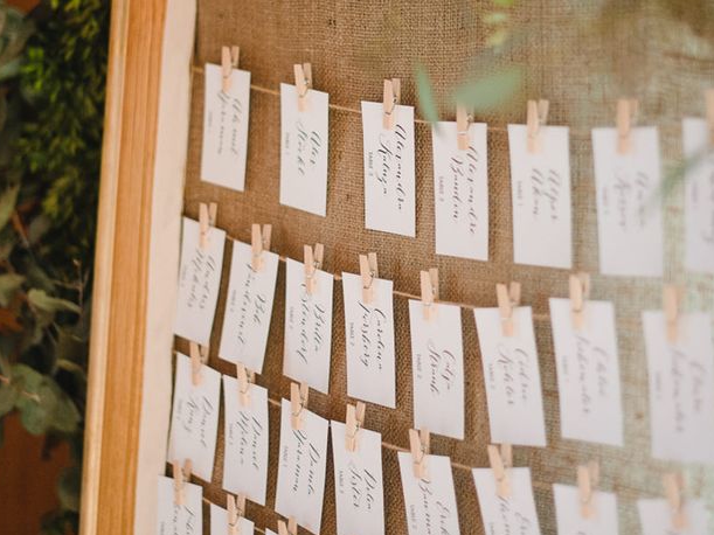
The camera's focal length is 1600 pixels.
### how far is the wooden clothespin at <501, 466> from the clothespin clip at <507, 305> in real life
[millimetres] Just the number.
104

### How far from the camera would you say the wooden clothespin at <501, 466> is, in millimetres? Just the number.
1023

### What's the depth to the clothespin clip at <507, 305>, in millimetres? Just the number.
1006

### Find the distance between the surface at <120, 64> and the camera. [millimetres] Just the number.
1216

